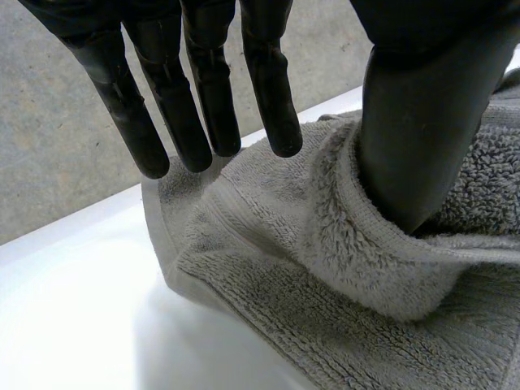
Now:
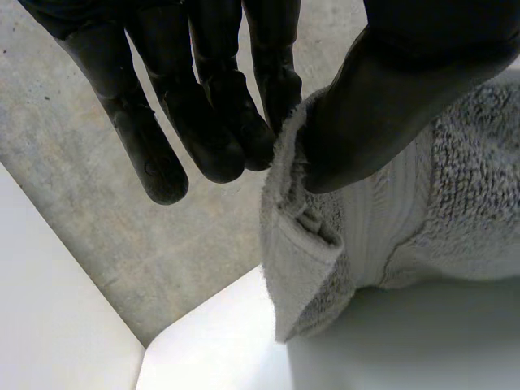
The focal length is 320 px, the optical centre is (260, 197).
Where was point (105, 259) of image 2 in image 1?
out of view
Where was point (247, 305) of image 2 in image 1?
[41, 245]
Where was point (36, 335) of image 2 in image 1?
out of view
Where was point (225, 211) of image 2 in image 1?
[42, 146]
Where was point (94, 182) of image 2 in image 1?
out of view
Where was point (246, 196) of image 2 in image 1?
[71, 133]
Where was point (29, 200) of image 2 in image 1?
out of view
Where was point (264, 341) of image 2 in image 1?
[30, 276]
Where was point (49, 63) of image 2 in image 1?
out of view
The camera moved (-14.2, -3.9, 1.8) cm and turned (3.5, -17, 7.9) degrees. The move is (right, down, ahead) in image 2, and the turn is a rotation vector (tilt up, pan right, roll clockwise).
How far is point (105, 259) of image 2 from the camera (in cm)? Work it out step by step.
Same point in image 1: out of view, so can't triangulate
Depth by eye ≈ 59.4 cm
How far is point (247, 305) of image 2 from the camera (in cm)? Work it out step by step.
Same point in image 1: (41, 245)
Lens distortion: small
Without the rotation = (41, 245) rotated by (-3.5, 17, -7.9) degrees = (166, 278)
Disparity in x = 166 - 247 = -81 px
Pixels from centre = 166 - 260 = -94 px
Depth = (focal length × move right - pixels from centre × move ahead) / disparity = (320 × (-14.2) - (-94) × 1.8) / (-81) = (-4544 - (-169.2)) / (-81) = -4374.8 / (-81) = 54.0 cm
